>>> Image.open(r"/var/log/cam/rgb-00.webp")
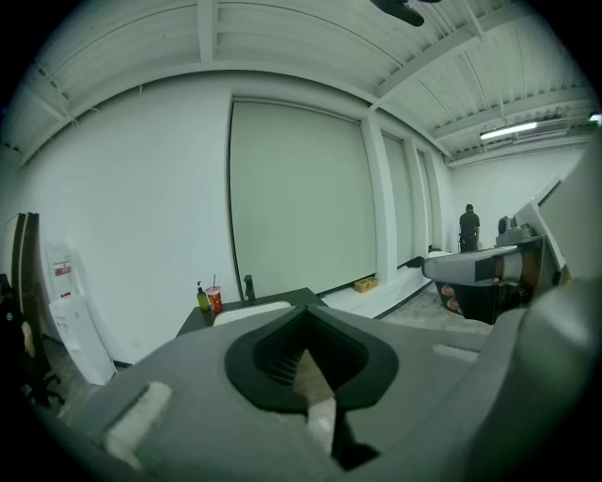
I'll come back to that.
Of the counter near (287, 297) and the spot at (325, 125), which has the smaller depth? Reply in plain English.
The counter near (287, 297) is nearer.

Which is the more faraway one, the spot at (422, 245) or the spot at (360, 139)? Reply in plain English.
The spot at (422, 245) is more distant.

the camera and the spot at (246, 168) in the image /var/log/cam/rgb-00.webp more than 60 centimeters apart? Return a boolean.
True

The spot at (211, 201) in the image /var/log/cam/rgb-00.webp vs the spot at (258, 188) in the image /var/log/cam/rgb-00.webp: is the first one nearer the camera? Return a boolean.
True

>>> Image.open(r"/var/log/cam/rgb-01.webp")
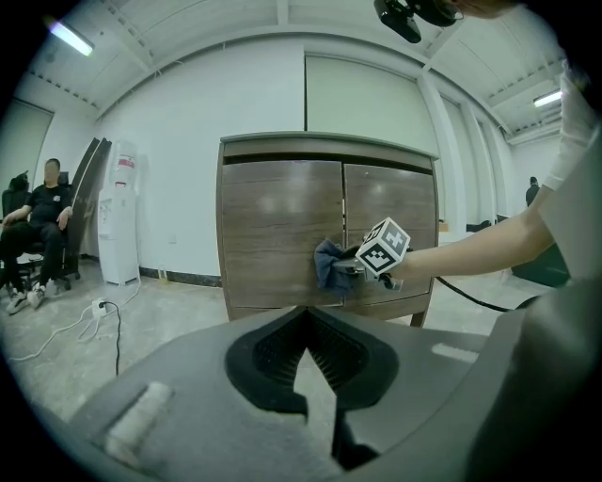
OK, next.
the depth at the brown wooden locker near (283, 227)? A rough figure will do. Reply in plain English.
Roughly 39 centimeters from the viewpoint.

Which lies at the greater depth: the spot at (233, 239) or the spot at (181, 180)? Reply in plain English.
The spot at (181, 180) is more distant.

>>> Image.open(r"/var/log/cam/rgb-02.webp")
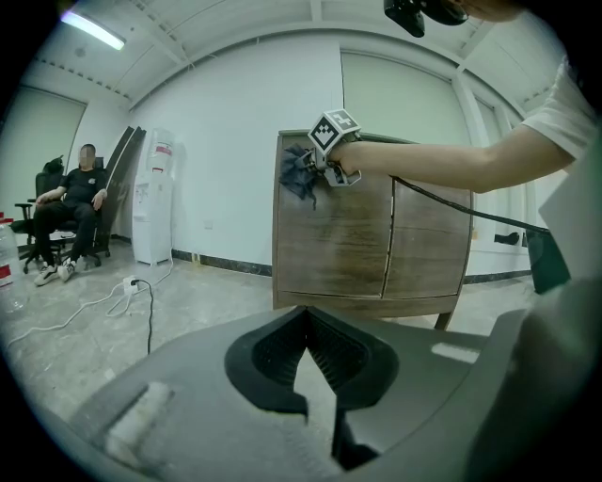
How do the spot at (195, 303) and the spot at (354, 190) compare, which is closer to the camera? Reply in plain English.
The spot at (354, 190) is closer to the camera.

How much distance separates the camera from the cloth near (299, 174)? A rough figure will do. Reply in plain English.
39 centimeters.

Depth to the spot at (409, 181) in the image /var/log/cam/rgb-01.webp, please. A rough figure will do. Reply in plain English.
Estimated at 38 centimeters.

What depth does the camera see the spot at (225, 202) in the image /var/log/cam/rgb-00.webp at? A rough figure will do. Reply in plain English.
Estimated at 89 centimeters.

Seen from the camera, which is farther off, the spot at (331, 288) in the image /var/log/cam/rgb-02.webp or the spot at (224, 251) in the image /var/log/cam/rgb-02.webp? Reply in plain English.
It would be the spot at (224, 251) in the image /var/log/cam/rgb-02.webp.

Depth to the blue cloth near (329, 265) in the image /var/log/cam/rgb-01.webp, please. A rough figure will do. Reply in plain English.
Estimated at 38 centimeters.

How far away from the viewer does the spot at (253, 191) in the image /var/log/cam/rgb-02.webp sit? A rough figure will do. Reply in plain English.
99 centimeters or so.

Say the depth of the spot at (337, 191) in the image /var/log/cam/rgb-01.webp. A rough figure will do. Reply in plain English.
Maybe 38 centimeters.

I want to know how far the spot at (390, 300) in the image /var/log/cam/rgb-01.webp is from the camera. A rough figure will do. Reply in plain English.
It's about 41 centimeters away.

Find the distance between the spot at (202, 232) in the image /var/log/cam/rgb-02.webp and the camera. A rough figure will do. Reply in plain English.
That's 108 centimeters.

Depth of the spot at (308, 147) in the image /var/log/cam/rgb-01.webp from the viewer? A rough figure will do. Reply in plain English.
38 centimeters or so.

